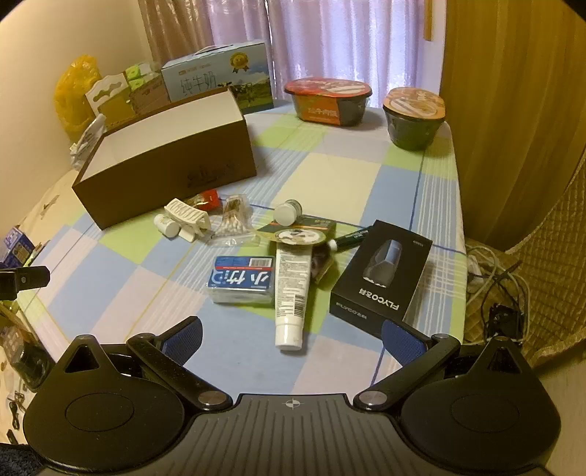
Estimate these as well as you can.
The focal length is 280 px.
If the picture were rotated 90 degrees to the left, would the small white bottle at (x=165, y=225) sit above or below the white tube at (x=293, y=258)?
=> below
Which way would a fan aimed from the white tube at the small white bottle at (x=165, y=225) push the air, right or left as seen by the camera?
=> left
